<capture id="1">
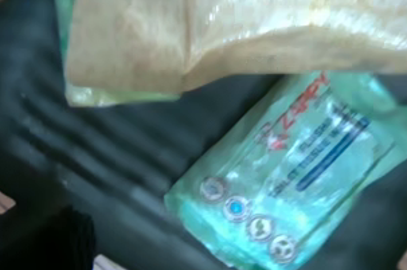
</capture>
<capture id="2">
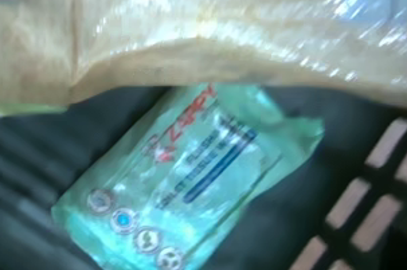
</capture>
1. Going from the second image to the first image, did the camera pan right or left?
left
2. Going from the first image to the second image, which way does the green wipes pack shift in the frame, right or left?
left
